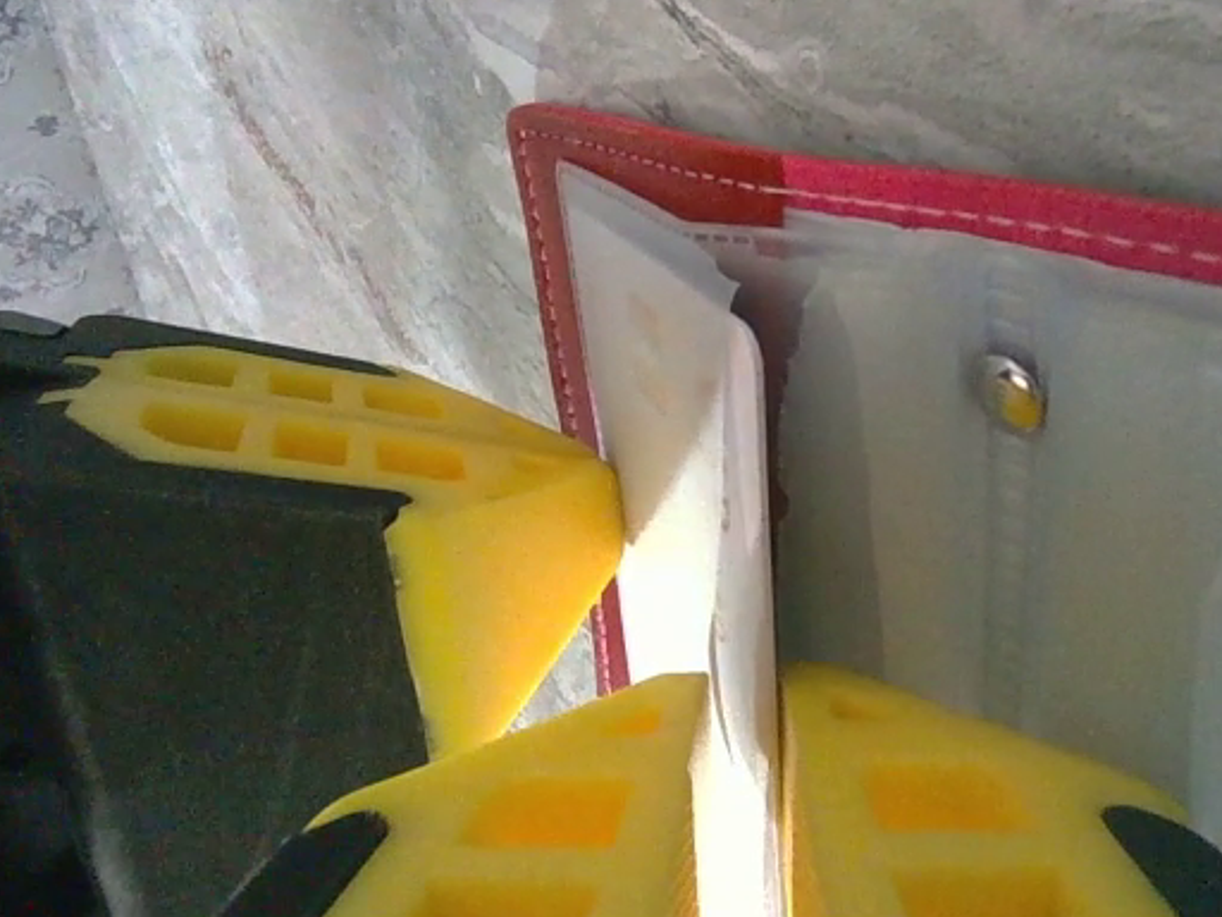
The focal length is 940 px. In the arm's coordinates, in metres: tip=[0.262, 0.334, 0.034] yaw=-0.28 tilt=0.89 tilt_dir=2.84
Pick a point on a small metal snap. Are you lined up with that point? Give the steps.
Small metal snap: at (1010, 392)
Where the gripper would land if lowered straight down: (744, 710)
Error right in the image ≈ 0.018 m
Error up in the image ≈ 0.038 m
Image right, in the arm's axes = (cos(yaw), sin(yaw)) = (cos(-0.28), sin(-0.28)) = (0.961, -0.276)
Image up, in the arm's axes = (-sin(yaw), cos(yaw)) = (0.276, 0.961)
Move = error right × image right + error up × image up = 0.018 × (0.961, -0.276) + 0.038 × (0.276, 0.961) = (0.028, 0.032) m
Target = tip + move = (0.262, 0.334) + (0.028, 0.032) = (0.290, 0.366) m
Length of the move = √(0.028² + 0.032²) = 0.043 m
Lined up (within 0.02 m)? 0.043 ≥ 0.02, so no
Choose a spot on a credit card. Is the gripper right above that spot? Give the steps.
Credit card: at (681, 497)
Where the gripper would land if lowered straight down: (744, 710)
Error right in the image ≈ -0.022 m
Error up in the image ≈ 0.010 m
Image right, in the arm's axes = (cos(yaw), sin(yaw)) = (cos(-0.28), sin(-0.28)) = (0.961, -0.276)
Image up, in the arm's axes = (-sin(yaw), cos(yaw)) = (0.276, 0.961)
Move = error right × image right + error up × image up = -0.022 × (0.961, -0.276) + 0.010 × (0.276, 0.961) = (-0.018, 0.016) m
Target = tip + move = (0.262, 0.334) + (-0.018, 0.016) = (0.244, 0.350) m
Length of the move = √((-0.018)² + 0.016²) = 0.024 m
Lined up (within 0.02 m)? 0.024 ≥ 0.02, so no
